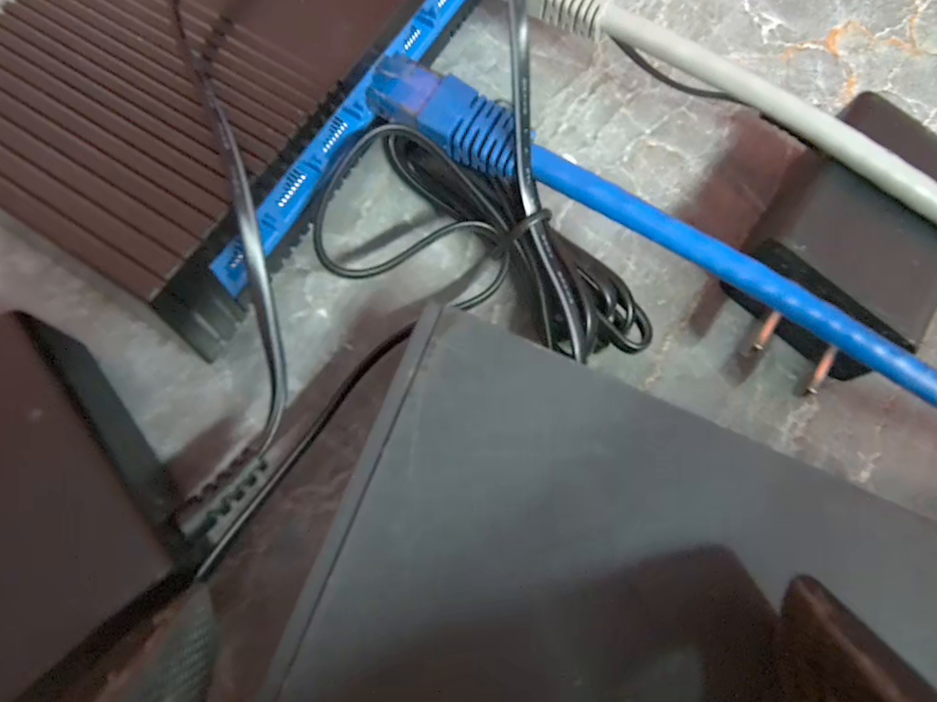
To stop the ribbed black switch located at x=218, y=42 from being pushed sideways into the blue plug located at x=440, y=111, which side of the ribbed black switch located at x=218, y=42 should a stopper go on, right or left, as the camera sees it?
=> right
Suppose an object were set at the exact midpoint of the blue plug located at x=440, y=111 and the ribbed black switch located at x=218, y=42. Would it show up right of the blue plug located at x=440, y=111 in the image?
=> no
